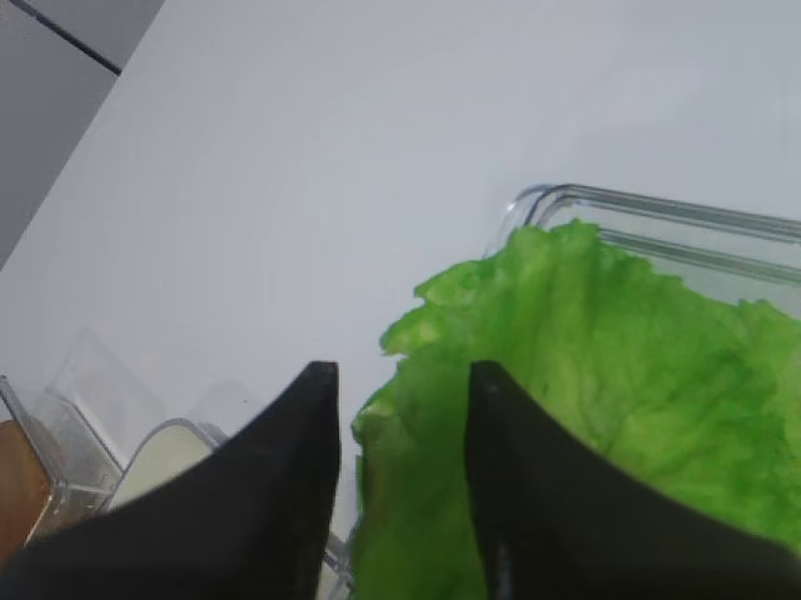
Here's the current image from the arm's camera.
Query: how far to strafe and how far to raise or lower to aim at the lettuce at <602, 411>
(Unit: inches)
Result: 2.0 inches to the right, 0.8 inches down
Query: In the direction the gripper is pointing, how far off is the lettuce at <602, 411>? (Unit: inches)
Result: 1.1 inches
